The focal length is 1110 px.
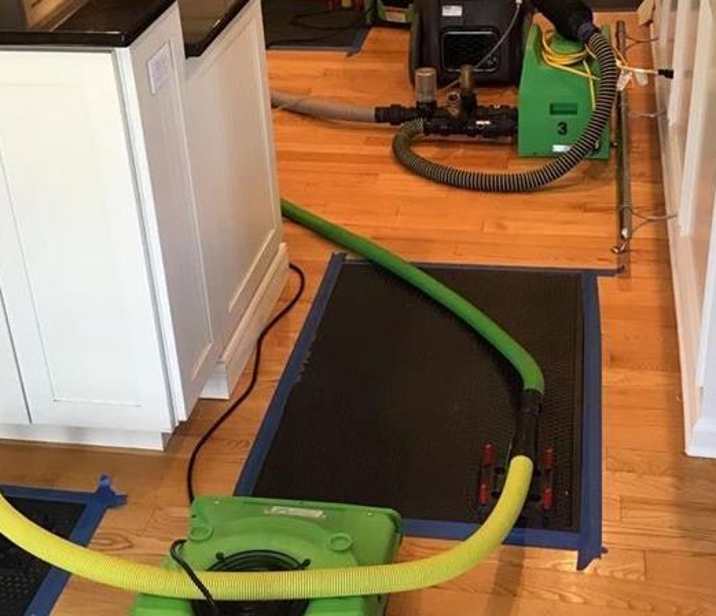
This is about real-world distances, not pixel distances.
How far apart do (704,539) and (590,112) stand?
163 centimetres

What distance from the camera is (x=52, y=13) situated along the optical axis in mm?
1901

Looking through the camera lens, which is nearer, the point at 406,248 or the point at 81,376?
the point at 81,376

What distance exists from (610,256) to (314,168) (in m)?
1.03

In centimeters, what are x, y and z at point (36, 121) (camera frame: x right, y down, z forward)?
(-55, -32, 189)

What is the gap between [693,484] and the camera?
2167 millimetres

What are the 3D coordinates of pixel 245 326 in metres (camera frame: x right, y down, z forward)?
(-0.26, 0.04, 2.58)

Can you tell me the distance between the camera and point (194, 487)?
87.7 inches

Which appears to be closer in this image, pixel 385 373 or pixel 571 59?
pixel 385 373

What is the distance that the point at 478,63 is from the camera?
385 centimetres

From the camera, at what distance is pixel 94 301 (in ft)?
6.86

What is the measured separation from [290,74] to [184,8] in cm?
197

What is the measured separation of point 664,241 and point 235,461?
138 cm

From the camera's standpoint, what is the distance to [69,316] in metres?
2.12

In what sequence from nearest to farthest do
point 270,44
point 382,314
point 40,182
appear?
point 40,182
point 382,314
point 270,44

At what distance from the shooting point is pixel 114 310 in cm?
209

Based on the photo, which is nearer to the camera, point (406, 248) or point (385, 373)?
point (385, 373)

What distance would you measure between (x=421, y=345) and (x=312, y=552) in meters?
1.00

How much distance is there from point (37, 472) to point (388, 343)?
0.83 metres

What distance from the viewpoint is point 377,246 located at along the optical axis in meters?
2.91

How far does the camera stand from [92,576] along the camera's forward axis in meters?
1.67

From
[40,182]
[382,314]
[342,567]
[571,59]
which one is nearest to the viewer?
[342,567]

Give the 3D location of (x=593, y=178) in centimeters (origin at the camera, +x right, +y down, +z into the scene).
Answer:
(71, -39, 335)
